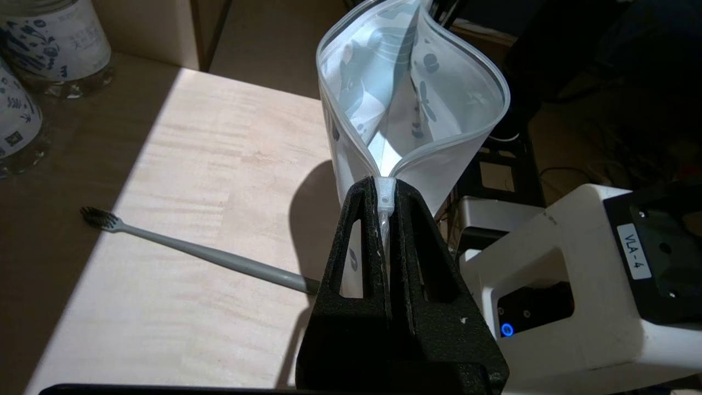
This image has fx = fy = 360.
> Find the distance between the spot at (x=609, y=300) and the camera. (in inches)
10.2
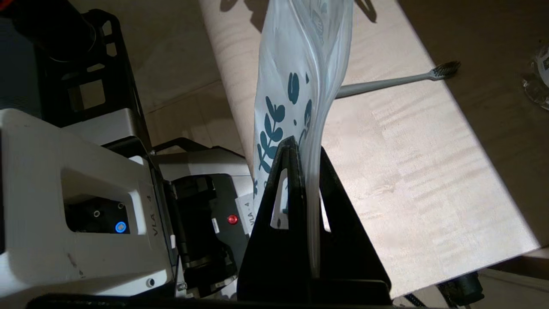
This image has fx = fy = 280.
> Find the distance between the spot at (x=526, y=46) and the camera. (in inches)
10.9
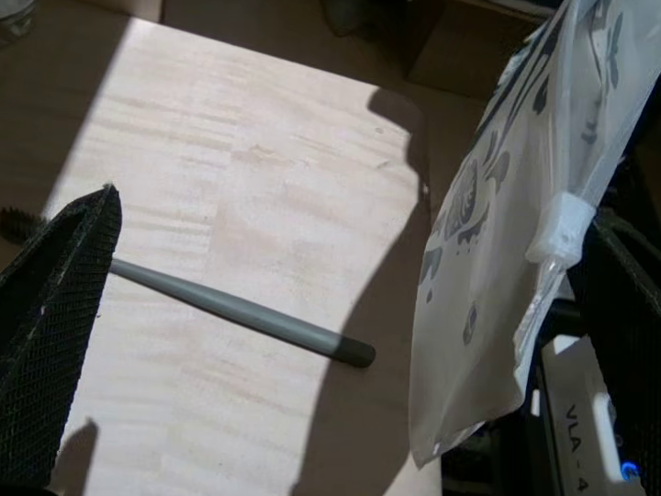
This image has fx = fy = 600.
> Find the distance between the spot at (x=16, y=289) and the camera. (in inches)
3.5
